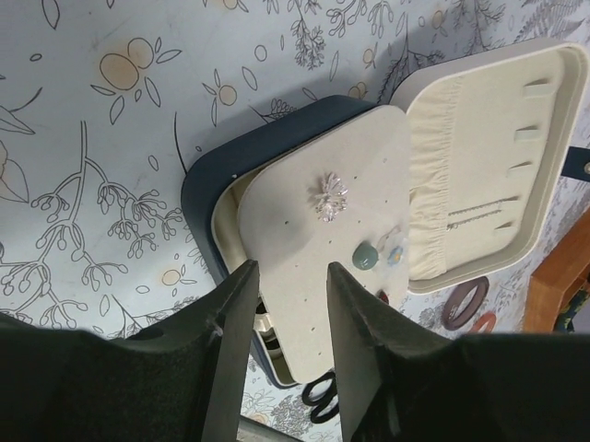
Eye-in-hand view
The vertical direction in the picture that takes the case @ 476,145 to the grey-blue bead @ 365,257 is down.
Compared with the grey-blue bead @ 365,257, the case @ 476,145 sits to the right in the photo.
